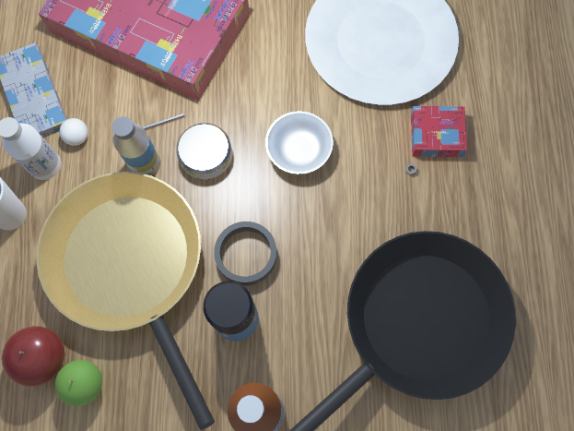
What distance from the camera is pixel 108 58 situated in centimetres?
116.2

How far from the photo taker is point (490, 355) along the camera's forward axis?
0.982m

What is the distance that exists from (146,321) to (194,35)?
457 mm

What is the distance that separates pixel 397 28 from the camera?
3.816 ft

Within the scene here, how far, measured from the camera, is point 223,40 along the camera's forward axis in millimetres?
1119

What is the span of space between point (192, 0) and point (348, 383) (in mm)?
652

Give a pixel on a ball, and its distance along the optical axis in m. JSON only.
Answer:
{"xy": [74, 131], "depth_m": 1.083}

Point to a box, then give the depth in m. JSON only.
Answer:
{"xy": [146, 14], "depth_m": 1.122}

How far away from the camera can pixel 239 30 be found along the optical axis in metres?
1.168

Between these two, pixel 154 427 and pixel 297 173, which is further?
pixel 297 173

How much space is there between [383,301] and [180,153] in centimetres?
38.4

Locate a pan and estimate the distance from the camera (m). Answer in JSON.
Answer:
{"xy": [123, 262], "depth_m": 1.057}

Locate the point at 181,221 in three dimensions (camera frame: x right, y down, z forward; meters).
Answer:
(-0.160, 0.008, 1.063)

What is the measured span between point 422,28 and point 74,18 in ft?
1.882

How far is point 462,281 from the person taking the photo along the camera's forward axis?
1.033 m

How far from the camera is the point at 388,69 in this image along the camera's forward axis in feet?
3.742

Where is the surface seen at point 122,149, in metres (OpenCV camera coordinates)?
(-0.237, -0.094, 1.001)

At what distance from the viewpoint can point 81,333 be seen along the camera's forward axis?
1031 millimetres

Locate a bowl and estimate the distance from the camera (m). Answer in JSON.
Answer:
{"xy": [298, 142], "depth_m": 1.107}
